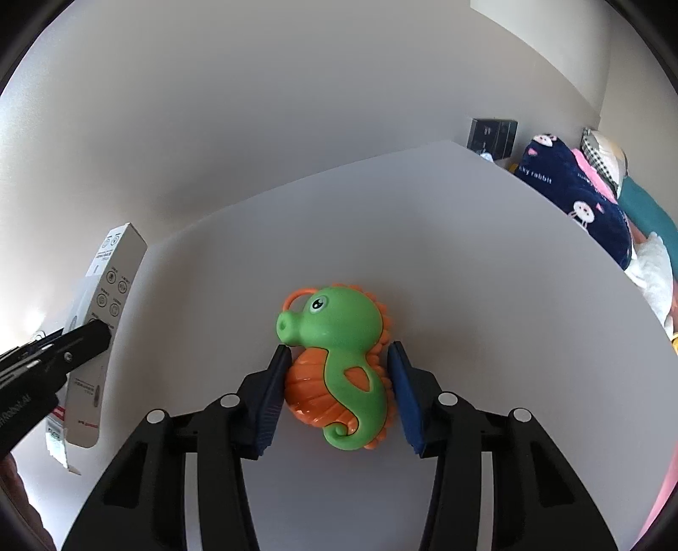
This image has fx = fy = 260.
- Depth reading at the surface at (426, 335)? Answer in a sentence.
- In this image, the depth of the surface at (426, 335) is roughly 5.2 in.
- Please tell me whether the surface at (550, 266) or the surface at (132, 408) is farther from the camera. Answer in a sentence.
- Out of the surface at (550, 266) and the surface at (132, 408), the one further from the camera is the surface at (550, 266).
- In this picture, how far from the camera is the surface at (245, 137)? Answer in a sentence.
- Measured from the camera, the surface at (245, 137) is 6.9 in away.
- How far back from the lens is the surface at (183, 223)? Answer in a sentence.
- The z-distance from the camera to the surface at (183, 223) is 7.6 in.
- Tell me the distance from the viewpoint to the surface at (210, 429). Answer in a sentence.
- The surface at (210, 429) is at a depth of 2.4 in.
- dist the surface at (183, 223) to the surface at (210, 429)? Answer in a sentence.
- The Euclidean distance from the surface at (183, 223) to the surface at (210, 429) measures 7.5 in.
